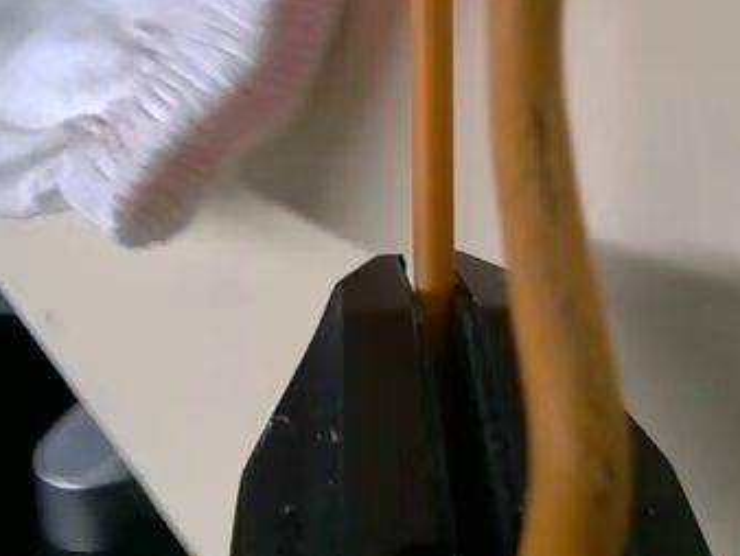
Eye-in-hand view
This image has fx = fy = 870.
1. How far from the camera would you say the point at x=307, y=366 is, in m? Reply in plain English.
The distance between the lens and the point at x=307, y=366 is 0.074 metres.
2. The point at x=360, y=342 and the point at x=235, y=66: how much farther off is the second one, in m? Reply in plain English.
Relative to the point at x=360, y=342, the point at x=235, y=66 is further back by 0.056 metres.
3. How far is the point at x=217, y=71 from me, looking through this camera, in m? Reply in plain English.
The point at x=217, y=71 appears at a camera distance of 0.129 metres.
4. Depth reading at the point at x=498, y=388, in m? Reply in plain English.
The estimated depth of the point at x=498, y=388 from the camera is 0.069 metres.
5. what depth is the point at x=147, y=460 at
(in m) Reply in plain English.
Relative to the camera, the point at x=147, y=460 sits at a depth of 0.196 metres.
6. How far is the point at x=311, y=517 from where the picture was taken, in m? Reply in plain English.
The estimated depth of the point at x=311, y=517 from the camera is 0.062 metres.
